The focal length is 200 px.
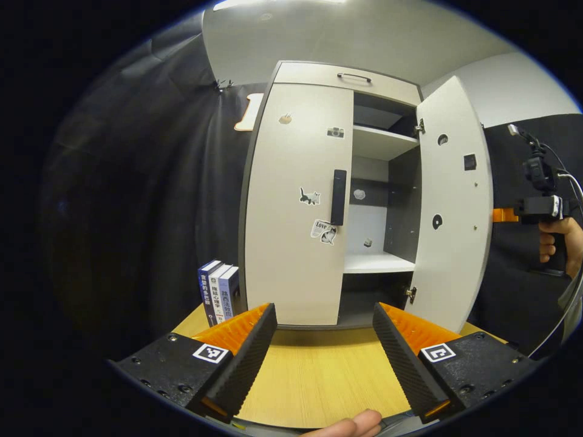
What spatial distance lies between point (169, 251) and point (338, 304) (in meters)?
0.682

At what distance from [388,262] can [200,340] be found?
0.593 meters

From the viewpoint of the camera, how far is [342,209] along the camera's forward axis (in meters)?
0.420

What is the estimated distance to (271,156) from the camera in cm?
45.1

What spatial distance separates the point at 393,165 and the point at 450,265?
1.643 ft

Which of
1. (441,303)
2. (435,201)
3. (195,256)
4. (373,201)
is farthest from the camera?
(195,256)

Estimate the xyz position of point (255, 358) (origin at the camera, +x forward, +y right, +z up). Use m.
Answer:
(0.085, -0.026, -0.092)

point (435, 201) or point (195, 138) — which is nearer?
point (435, 201)

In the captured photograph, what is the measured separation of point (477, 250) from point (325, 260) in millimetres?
354

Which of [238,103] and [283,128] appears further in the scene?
[238,103]

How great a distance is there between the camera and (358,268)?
1.577ft

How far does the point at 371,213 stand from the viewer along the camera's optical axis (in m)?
0.729

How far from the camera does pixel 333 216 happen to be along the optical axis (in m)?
0.424

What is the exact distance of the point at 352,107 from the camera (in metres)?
0.444

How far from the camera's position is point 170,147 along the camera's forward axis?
0.616 metres

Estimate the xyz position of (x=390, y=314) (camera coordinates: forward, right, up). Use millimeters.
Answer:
(110, 68, -80)

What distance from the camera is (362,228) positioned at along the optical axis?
0.739 m

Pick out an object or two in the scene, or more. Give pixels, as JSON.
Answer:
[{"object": "desk", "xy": [319, 376]}, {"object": "pale wall", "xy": [514, 91]}, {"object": "ceiling light", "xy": [237, 1]}]
